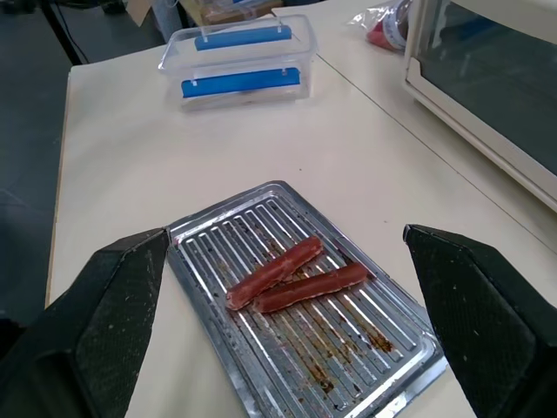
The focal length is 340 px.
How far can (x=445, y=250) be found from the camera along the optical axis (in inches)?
3.18

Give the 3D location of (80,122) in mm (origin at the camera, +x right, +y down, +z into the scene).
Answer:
(-266, -121, 471)

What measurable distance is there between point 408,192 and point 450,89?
0.12m

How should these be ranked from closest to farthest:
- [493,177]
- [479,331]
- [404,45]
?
[479,331] < [493,177] < [404,45]

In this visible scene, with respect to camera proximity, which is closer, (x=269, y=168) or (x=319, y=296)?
(x=319, y=296)

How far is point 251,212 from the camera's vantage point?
32.1 cm

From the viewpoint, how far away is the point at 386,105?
1.403 feet

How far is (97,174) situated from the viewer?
1.275ft

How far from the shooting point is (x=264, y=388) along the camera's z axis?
0.719ft

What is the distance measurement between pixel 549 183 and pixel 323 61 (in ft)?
1.18

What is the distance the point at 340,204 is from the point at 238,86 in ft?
0.69

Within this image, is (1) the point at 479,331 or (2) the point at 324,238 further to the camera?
(2) the point at 324,238

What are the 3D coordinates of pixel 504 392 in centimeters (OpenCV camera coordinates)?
(4.2, 3.3, 6.2)

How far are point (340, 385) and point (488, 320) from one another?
0.578ft

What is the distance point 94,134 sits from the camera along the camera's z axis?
0.45 m

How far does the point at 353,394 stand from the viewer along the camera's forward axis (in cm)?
21.3

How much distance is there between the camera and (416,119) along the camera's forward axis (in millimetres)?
401

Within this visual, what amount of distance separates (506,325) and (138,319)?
0.244 ft

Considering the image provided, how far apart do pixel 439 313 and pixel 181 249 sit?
9.62 inches

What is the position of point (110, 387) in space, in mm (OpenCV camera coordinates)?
(-31, 34, 64)

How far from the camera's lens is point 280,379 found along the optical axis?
223 mm

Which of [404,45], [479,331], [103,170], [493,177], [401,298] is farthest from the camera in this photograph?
[404,45]

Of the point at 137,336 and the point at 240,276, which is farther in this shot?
the point at 240,276
